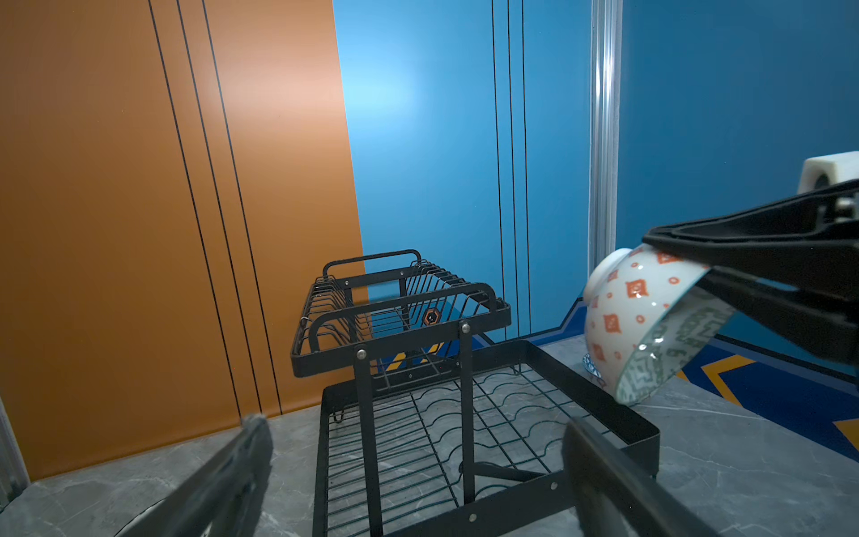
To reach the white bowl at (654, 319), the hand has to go right.
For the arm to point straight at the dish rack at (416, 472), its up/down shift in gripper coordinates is 34 centimeters down.
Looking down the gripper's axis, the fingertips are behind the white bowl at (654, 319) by 6 centimeters.
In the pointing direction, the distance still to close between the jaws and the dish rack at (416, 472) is 19 centimeters.
